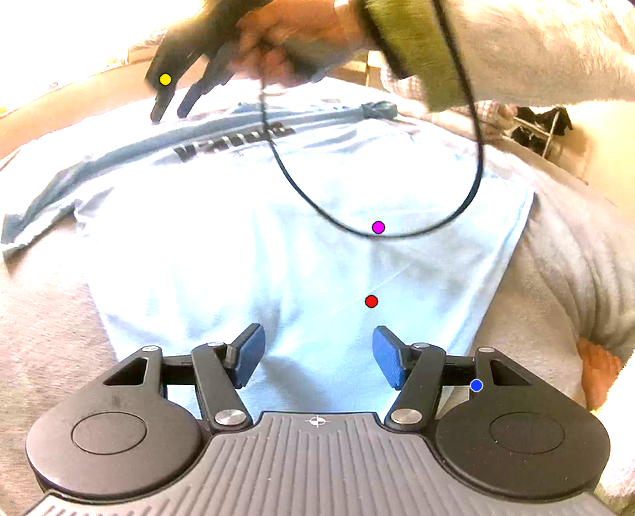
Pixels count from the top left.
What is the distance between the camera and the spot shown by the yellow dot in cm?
~21.4 cm
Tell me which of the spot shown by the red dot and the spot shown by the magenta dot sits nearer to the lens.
the spot shown by the red dot
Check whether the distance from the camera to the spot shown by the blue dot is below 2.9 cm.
no
